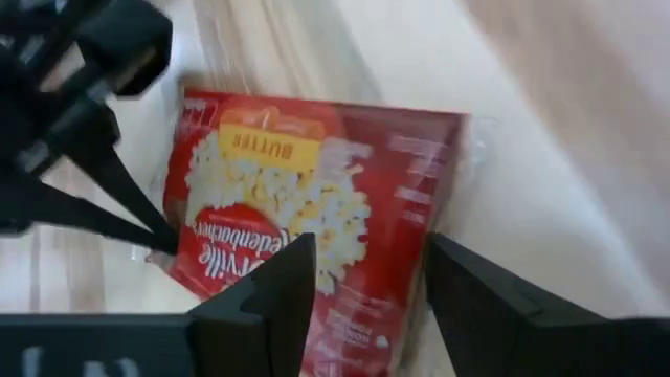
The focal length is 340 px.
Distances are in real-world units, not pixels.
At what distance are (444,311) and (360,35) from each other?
12.0 cm

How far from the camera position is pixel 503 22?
121mm

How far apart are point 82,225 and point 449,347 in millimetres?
170

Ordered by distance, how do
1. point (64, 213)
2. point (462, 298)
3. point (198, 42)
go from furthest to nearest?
point (198, 42) > point (64, 213) > point (462, 298)

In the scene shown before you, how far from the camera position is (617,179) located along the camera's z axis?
0.093 meters

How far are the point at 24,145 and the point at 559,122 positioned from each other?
21.1 cm

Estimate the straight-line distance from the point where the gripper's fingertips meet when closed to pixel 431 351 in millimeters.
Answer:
42

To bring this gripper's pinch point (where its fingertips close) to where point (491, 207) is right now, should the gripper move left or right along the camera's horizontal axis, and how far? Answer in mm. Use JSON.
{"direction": "right", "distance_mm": 39}

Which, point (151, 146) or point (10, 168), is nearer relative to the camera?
point (10, 168)

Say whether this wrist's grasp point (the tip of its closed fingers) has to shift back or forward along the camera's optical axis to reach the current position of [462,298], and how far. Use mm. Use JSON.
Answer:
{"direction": "back", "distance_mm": 32}

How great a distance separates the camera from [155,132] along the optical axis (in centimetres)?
21.9

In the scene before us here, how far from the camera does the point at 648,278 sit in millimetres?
87

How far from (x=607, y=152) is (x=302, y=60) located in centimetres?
13.0

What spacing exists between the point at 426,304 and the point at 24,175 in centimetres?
17.7

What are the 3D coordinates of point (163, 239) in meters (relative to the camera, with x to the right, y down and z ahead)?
(-0.092, 0.026, 0.179)

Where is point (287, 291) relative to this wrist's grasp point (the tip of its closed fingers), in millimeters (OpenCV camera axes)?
(-21, 3, -38)

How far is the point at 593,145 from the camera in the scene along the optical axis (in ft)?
0.320

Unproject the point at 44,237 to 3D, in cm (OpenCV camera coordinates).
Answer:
(-23.7, 3.8, 27.2)

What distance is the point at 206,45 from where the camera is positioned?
208 millimetres

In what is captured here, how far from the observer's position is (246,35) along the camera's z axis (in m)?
0.191

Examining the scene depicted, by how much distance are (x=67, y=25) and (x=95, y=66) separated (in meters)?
0.022

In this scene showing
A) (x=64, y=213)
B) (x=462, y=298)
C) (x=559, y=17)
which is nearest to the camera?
(x=462, y=298)

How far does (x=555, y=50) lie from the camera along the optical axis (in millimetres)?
110

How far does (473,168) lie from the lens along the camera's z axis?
0.114m

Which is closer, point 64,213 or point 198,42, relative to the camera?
point 64,213

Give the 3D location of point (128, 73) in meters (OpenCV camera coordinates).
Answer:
(-0.112, -0.062, 0.180)

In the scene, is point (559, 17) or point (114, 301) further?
point (114, 301)
